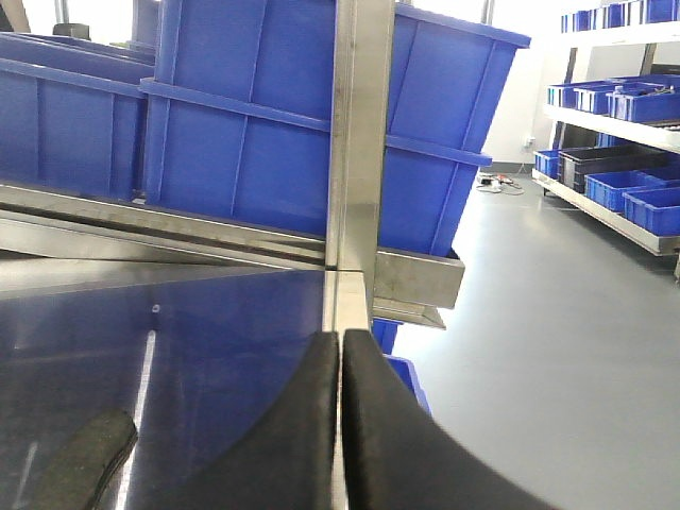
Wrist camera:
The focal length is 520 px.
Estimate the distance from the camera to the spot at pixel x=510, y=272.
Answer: 2.86 meters, roughly.
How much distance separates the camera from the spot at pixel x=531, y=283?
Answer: It's about 2.74 meters away.
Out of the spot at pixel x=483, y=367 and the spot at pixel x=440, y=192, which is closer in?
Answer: The spot at pixel x=440, y=192 is closer.
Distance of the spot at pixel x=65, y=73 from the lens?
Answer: About 0.70 meters.
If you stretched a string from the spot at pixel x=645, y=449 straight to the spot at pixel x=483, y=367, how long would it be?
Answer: Looks like 0.56 meters.
